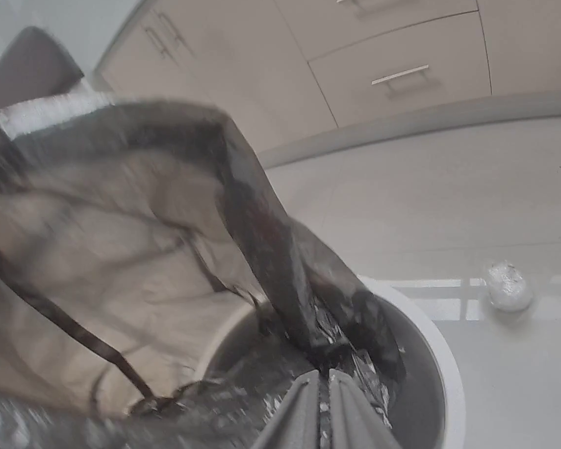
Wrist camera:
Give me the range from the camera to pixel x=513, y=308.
Its depth is about 25.7 centimetres.

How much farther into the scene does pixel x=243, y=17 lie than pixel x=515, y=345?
Depth difference is 34.2 centimetres.

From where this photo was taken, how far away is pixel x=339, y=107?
The depth is 70.3 centimetres.

